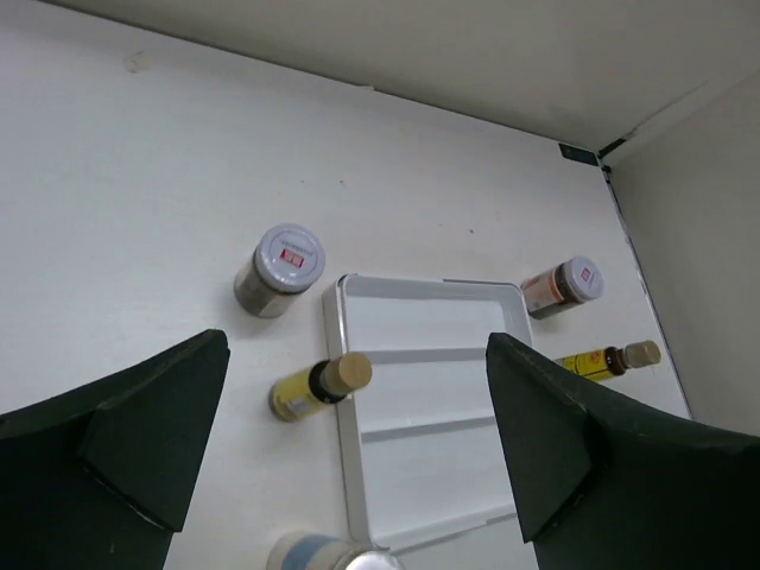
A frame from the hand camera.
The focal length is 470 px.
**Question:** For the next grasp on the grey-lidded jar at x=286, y=264, shift left or shift right?
**Answer:** Left.

**Question:** How far away along the pointing direction is the grey-lidded jar at x=286, y=264 from the gripper fingertips, in inches?
**Answer:** About 7.6in.

**Question:** sideways offset the tray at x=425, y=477 vs gripper
In inches, please.
**Answer:** 2.5in right.

